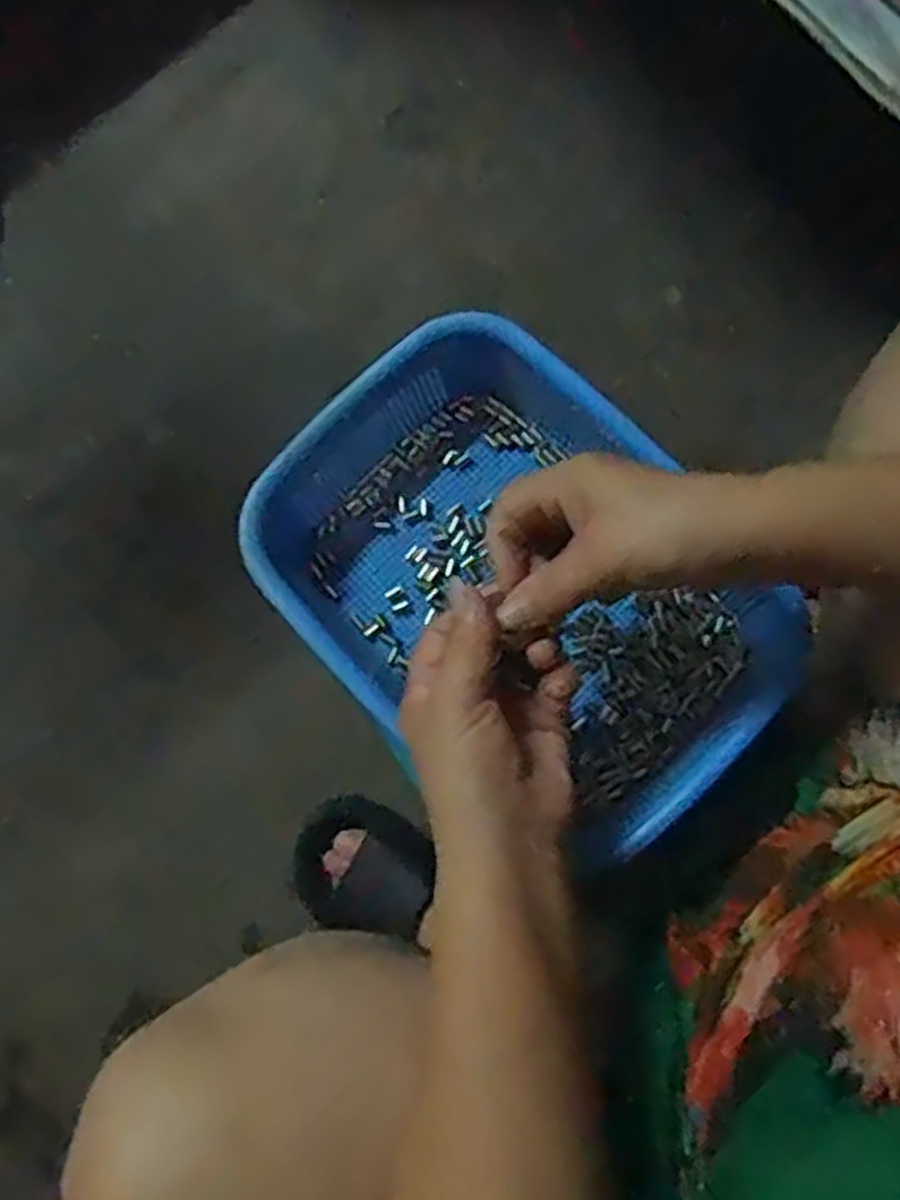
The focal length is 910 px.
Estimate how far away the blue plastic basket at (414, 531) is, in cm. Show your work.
Edges: (328, 400), (715, 788)
Actual span ~ 31.5 cm
Apparent span = sqrt((715 - 328)**2 + (788 - 400)**2) = 548 px
Depth = focal length * actual span / apparent span = 910 * 31.5 / 548 = 52.3 cm
